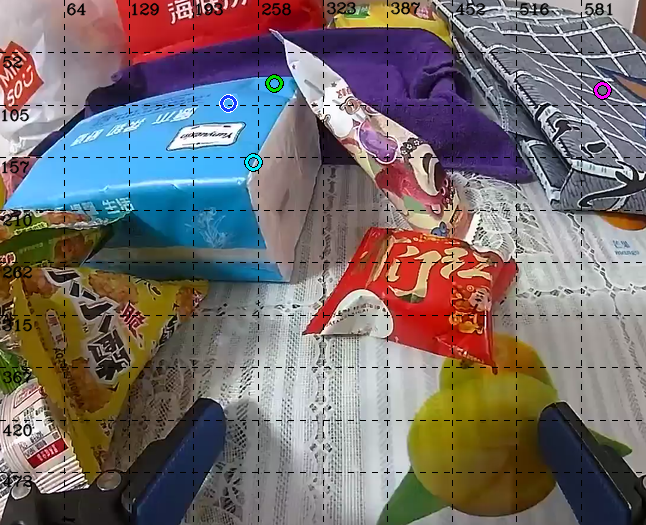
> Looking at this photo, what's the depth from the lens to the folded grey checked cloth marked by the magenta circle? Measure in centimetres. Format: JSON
{"value_cm": 22.1}
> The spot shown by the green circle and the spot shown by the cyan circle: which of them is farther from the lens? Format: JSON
{"value": "spot shown by the green circle"}
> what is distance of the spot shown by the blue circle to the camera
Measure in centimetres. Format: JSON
{"value_cm": 13.7}
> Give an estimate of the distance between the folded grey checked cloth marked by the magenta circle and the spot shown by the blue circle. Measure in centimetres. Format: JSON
{"value_cm": 29.4}
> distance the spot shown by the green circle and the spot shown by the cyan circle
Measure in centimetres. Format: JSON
{"value_cm": 6.4}
